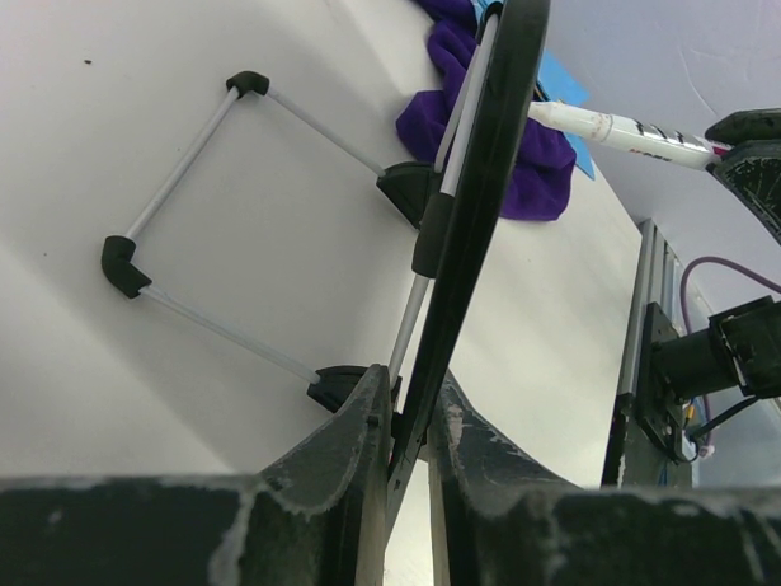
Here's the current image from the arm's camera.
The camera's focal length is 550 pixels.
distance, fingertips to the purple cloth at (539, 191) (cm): 39.2
